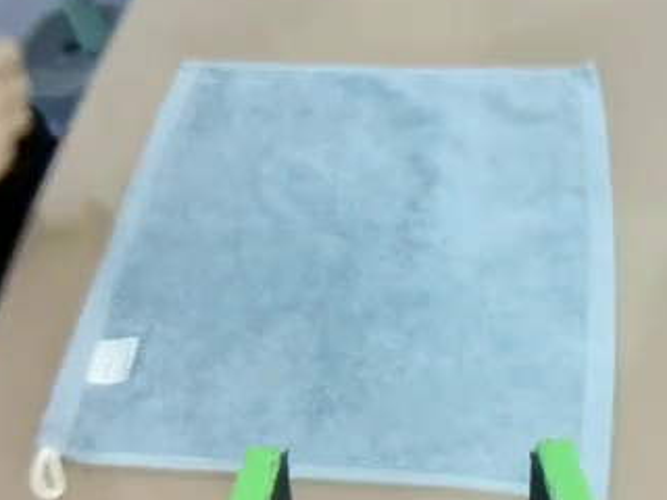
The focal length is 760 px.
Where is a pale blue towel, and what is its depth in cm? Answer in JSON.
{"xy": [372, 269], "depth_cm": 48.8}
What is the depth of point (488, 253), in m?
0.491
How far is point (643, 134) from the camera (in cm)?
54.0
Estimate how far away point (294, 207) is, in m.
0.519
